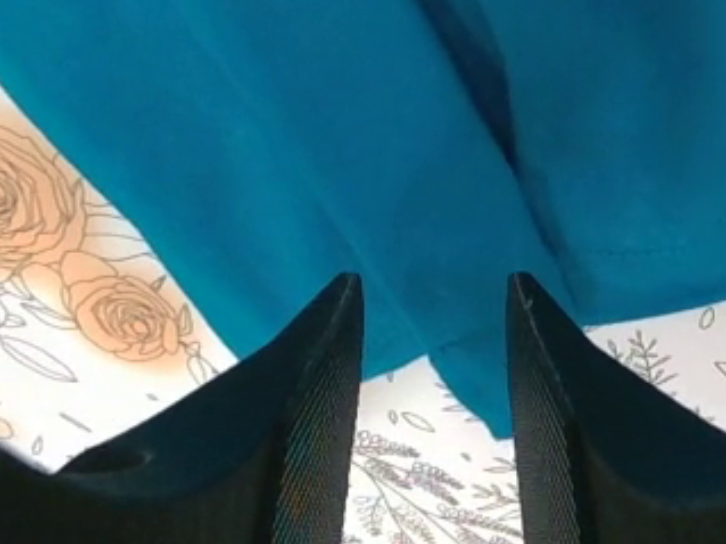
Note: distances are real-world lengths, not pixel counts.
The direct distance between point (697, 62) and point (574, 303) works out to 6 centimeters.
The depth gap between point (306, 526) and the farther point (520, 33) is 6 centimeters.
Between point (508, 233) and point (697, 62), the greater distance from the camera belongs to point (508, 233).
